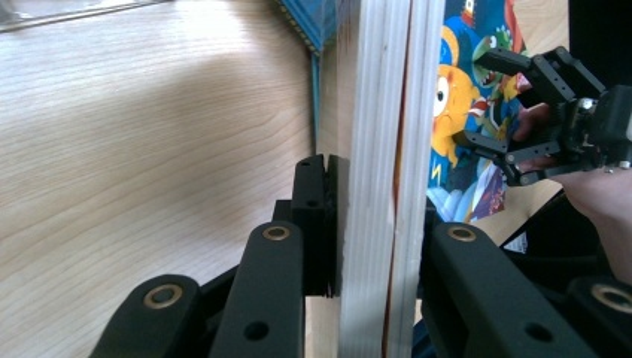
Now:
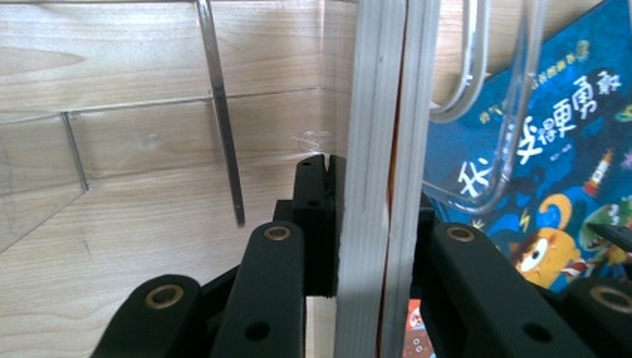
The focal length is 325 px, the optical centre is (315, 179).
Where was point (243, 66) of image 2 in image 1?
out of view
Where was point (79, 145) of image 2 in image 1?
out of view
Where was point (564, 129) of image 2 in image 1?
out of view
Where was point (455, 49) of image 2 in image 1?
out of view
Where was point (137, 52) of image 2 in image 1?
out of view
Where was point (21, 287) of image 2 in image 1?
out of view
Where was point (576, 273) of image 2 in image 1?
[481, 113]
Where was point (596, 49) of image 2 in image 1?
out of view
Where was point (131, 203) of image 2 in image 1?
out of view
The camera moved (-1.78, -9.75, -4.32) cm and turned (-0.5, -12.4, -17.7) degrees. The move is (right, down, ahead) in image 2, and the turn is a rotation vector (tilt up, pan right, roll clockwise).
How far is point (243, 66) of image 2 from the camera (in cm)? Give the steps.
Match in image 1: out of view, so can't triangulate
Estimated depth ≈ 20.4 cm
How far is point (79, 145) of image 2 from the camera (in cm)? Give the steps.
Match in image 1: out of view, so can't triangulate
Estimated depth ≈ 18.8 cm
